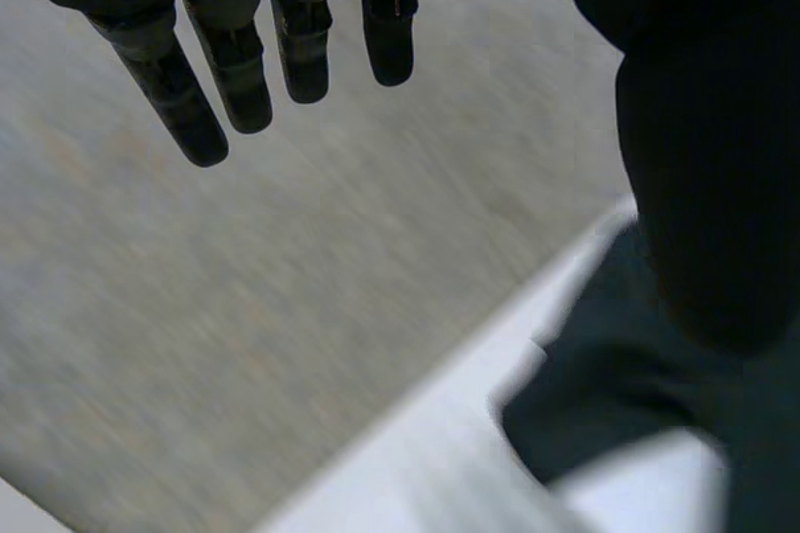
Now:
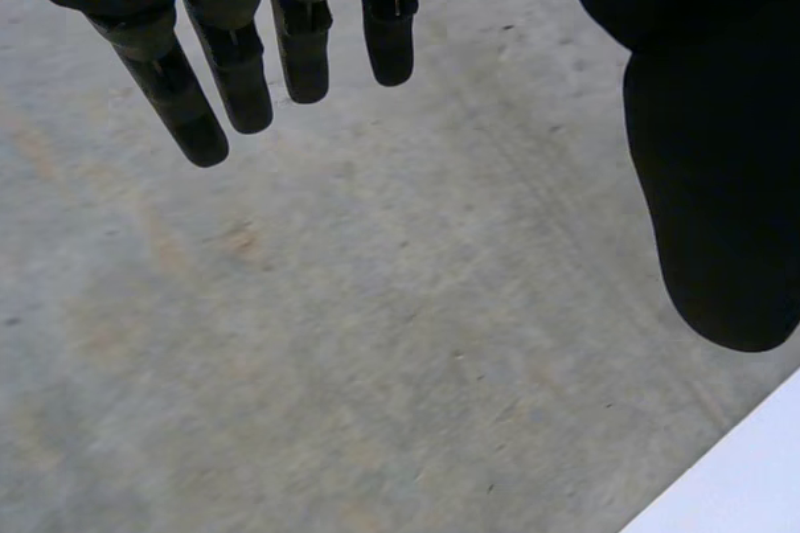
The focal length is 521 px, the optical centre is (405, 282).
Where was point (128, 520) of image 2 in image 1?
[64, 382]
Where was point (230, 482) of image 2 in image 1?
[148, 346]
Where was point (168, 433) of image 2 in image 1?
[87, 312]
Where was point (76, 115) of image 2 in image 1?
out of view
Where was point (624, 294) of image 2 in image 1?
[460, 187]
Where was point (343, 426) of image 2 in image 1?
[238, 298]
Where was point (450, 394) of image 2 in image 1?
[323, 269]
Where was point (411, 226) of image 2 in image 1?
[286, 131]
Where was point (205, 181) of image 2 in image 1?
[86, 86]
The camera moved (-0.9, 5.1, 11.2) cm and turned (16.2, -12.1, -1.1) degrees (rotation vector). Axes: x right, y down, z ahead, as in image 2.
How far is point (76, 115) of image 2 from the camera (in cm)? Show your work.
In image 1: out of view, so can't triangulate
Estimated depth ~ 46.2 cm
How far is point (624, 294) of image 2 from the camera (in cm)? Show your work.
In image 1: (460, 187)
Lens distortion: small
With the camera's turn undone = (460, 187) rotated by (-16.2, 12.1, 1.1) degrees = (575, 337)
Parallax in x = 575 - 624 = -49 px
Pixels from centre = 575 - 405 = 170 px
Depth = (focal length * move right - pixels from centre * move ahead) / parallax = (521 * (-0.9) - 170 * 11.2) / (-49) = (-468.9 - 1904) / (-49) = -2372.9 / (-49) = 48.4 cm
